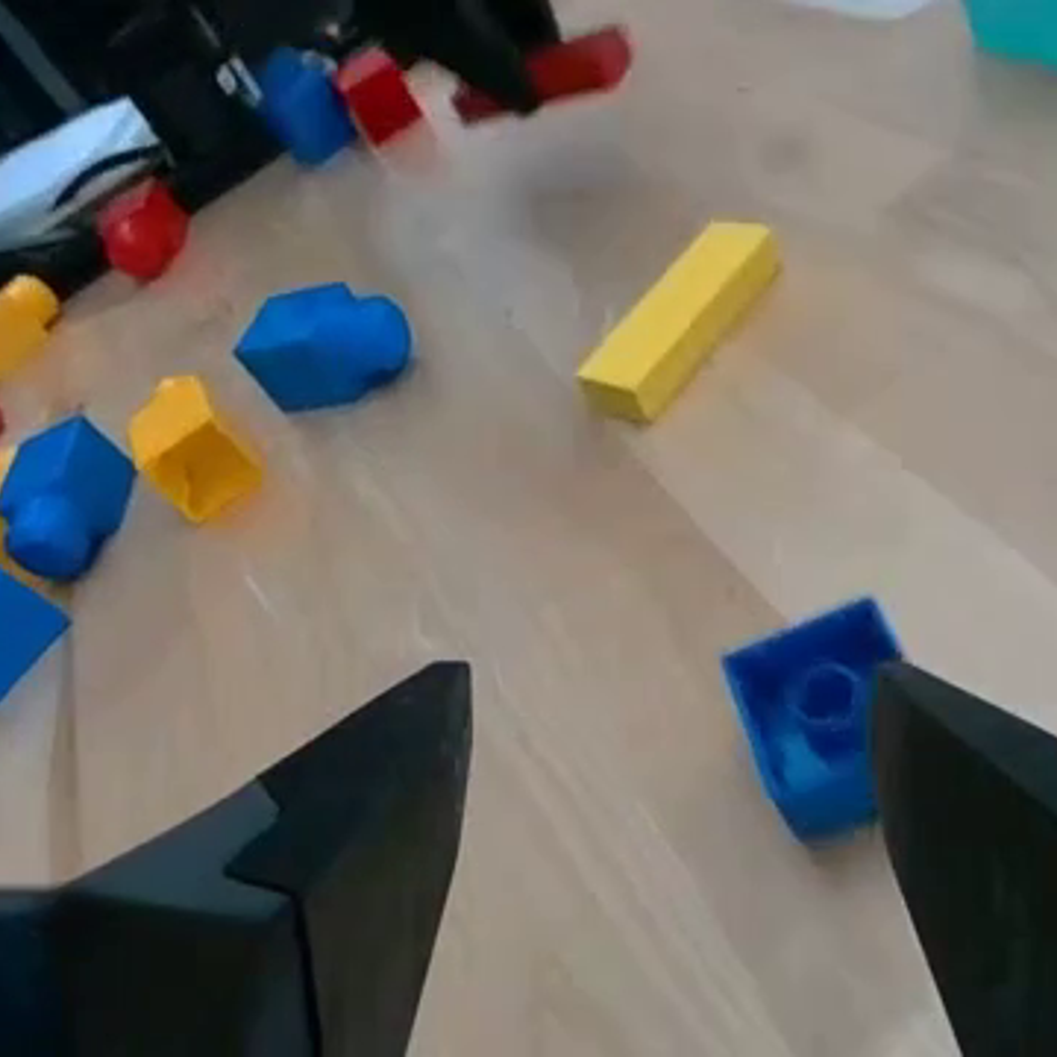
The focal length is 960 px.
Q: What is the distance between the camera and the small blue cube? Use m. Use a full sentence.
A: The camera is separated from the small blue cube by 0.177 m.
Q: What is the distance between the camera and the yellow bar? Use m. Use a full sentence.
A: The camera is separated from the yellow bar by 0.275 m.
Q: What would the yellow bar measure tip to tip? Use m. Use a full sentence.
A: End to end, the yellow bar spans about 0.076 m.
